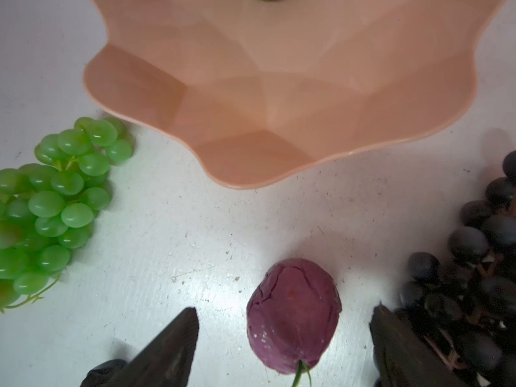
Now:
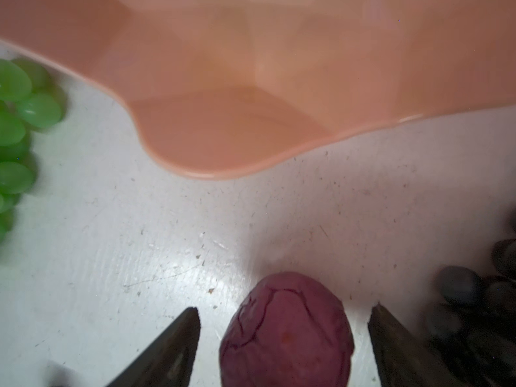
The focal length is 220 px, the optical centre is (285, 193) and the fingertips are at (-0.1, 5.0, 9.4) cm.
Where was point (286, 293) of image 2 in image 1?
[292, 269]
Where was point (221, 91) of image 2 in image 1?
[246, 135]
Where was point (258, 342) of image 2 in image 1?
[272, 298]
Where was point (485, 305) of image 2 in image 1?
[438, 277]
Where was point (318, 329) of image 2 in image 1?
[314, 290]
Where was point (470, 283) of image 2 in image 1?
[429, 263]
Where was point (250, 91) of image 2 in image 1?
[264, 133]
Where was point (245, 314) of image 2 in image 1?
[264, 283]
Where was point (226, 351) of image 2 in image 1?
[251, 307]
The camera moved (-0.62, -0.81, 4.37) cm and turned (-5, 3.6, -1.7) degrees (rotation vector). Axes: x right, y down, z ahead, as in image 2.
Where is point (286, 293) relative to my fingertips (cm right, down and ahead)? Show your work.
Match in image 1: (292, 269)
Lens distortion: small
Corrected for the turn = (292, 269) rotated by (5, -3.6, 1.7) degrees = (276, 248)
Parallax in y = 248 - 293 = -45 px
Pixels from centre = 248 - 193 = 55 px
Depth = (focal length * move down - pixels from centre * move ahead) / parallax = (220 * (-0.81) - 55 * 4.37) / (-45) = (-178.2 - 240.35) / (-45) = -418.55 / (-45) = 9.3 cm
Right of the camera: about 0.1 cm
Down from the camera: about 4.0 cm
Offset = (right, down, depth) - fingertips = (0.1, 4.0, 9.3) - (-0.1, 5.0, 9.4) = (0.2, -1.0, -0.1) cm
Between the fingers? maybe
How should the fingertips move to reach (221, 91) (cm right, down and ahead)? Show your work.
Match in image 1: (246, 135)
Lens distortion: small
Corrected for the turn = (246, 135) rotated by (5, -3.6, 1.7) degrees = (232, 112)
Parallax in y = 112 - 91 = 21 px
Pixels from centre = 112 - 193 = -81 px
Depth = (focal length * move down - pixels from centre * move ahead) / parallax = (220 * (-0.81) - (-81) * 4.37) / 21 = (-178.2 - (-353.97)) / 21 = 175.77 / 21 = 8.4 cm
Right of the camera: about -2.4 cm
Down from the camera: about -3.6 cm
Offset = (right, down, depth) - fingertips = (-2.4, -3.6, 8.4) - (-0.1, 5.0, 9.4) = (-2.3, -8.6, -1.0) cm
Between the fingers? no
